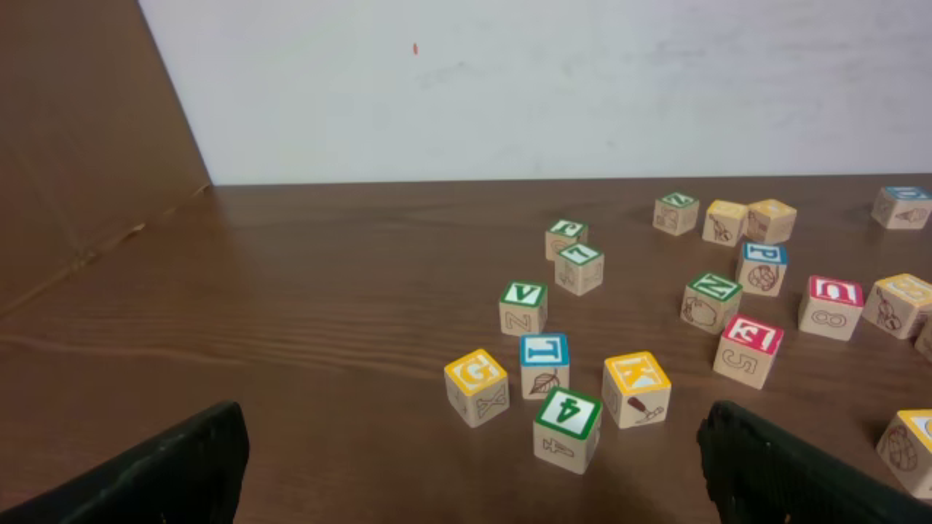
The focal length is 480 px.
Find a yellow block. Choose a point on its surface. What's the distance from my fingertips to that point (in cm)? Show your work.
Where the fingertips would meet: at (464, 430), depth: about 9.5 cm
Yellow block: at (638, 376), depth: about 27.6 cm
Forward = object depth - fingertip depth = 27.6 - 9.5 = 18.1 cm
Right of the fingertips: about 10.0 cm
Down from the fingertips: about 3.3 cm
Total distance = sqrt(forward^2 + right^2 + down^2) = sqrt(18.1^2 + 10.0^2 + 3.3^2) = 20.9 cm
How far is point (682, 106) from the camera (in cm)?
53.5
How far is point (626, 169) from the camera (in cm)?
58.4
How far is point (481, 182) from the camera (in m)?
0.62
